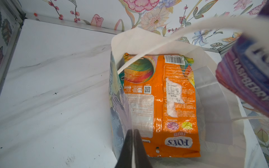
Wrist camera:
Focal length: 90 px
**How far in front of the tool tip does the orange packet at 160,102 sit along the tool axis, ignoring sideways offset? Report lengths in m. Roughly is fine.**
Looks like 0.06m.

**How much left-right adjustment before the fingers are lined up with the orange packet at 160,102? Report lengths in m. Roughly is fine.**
Should be 0.04m right.

